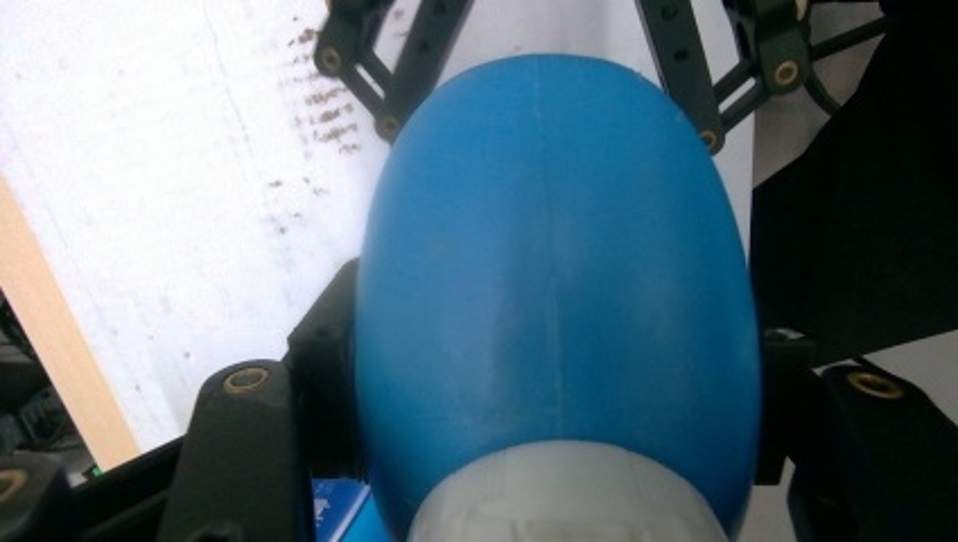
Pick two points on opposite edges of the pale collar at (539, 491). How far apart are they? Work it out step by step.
Real size: about 3.0 cm
Endpoints: (432, 491), (697, 491)
Size in the image = 697 - 432 = 265 px
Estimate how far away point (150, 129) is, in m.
0.318
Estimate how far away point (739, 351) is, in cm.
6.8
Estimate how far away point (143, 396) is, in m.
0.412
